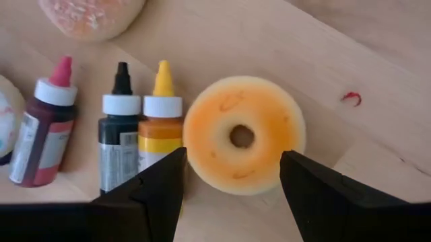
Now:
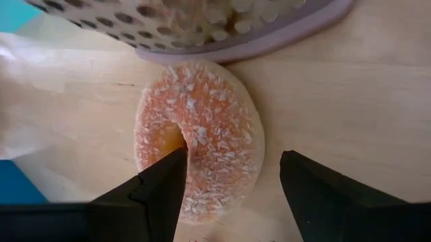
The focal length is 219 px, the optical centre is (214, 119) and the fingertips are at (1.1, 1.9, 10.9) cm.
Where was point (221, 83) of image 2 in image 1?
out of view
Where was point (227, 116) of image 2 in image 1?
out of view
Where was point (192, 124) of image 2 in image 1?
out of view
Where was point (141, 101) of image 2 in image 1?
out of view
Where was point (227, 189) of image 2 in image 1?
[103, 7]
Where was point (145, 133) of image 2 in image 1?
out of view
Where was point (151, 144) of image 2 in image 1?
out of view
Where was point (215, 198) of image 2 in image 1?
[92, 10]
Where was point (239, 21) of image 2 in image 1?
out of view
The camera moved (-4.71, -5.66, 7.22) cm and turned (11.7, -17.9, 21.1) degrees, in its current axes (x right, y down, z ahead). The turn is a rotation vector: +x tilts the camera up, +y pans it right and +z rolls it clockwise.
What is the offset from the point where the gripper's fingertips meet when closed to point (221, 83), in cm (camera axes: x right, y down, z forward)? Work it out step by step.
Same point in image 1: out of view, so can't triangulate
Depth by eye ≈ 11.3 cm
Right of the camera = (x - centre x) × depth / focal length = (221 - 214) × 11.3 / 219 = 0.4 cm
Down from the camera = (y - centre y) × depth / focal length = (83 - 119) × 11.3 / 219 = -1.9 cm
From the fingertips = (right, down, depth) - fingertips = (0.4, -1.9, 11.3) - (1.1, 1.9, 10.9) = (-0.7, -3.8, 0.4) cm
If I closed now, would that point be between the fingertips? no
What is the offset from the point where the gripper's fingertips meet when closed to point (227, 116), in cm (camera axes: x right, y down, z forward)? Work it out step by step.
Same point in image 1: out of view, so can't triangulate
Depth by eye ≈ 11.1 cm
Right of the camera = (x - centre x) × depth / focal length = (227 - 214) × 11.1 / 219 = 0.7 cm
Down from the camera = (y - centre y) × depth / focal length = (116 - 119) × 11.1 / 219 = -0.2 cm
From the fingertips = (right, down, depth) - fingertips = (0.7, -0.2, 11.1) - (1.1, 1.9, 10.9) = (-0.4, -2.1, 0.2) cm
If I closed now, would that point be between the fingertips? maybe
